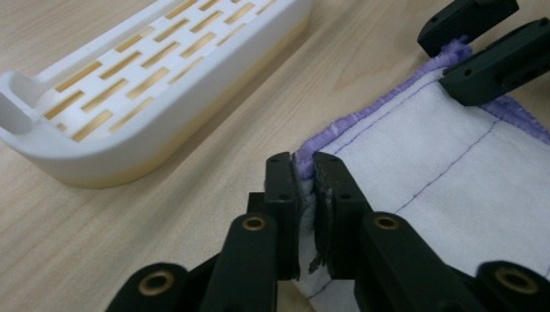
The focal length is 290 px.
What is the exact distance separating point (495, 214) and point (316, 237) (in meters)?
0.060

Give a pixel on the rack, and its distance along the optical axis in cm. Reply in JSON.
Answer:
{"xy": [128, 96], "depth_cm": 12.5}

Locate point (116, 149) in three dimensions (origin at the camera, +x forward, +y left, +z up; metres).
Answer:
(0.100, 0.054, 0.002)

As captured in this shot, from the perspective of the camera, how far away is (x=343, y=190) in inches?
3.04

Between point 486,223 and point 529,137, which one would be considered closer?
point 486,223

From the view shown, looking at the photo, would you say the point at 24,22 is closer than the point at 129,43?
No

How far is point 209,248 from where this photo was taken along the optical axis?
0.106m

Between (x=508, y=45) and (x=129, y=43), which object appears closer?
(x=508, y=45)

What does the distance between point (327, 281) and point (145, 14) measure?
0.151 m

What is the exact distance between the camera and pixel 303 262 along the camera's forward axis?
8.6cm

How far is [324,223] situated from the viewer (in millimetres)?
79

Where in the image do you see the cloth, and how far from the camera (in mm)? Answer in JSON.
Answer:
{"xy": [449, 170], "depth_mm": 101}

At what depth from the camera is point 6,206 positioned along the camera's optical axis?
0.111 metres

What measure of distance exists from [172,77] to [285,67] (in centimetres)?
5.7

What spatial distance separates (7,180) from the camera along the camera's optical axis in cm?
11.7

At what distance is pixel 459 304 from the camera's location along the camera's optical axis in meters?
0.044

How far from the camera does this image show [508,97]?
0.125 m

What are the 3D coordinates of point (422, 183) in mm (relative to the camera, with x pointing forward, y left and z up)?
(98, -50, -9)

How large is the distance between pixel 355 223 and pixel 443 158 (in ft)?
0.178
